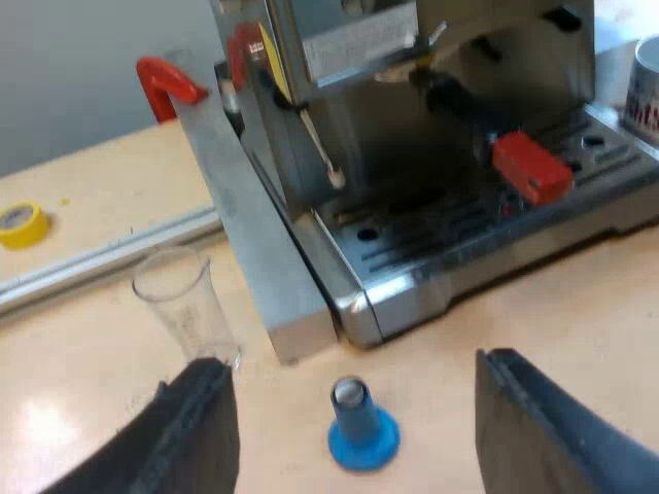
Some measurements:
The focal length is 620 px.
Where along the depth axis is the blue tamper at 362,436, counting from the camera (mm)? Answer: 415
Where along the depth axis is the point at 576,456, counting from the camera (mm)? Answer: 79
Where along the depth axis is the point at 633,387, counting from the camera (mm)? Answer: 443
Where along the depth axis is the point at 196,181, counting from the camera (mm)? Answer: 718
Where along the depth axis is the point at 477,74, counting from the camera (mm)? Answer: 538
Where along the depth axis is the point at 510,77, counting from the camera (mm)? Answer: 553
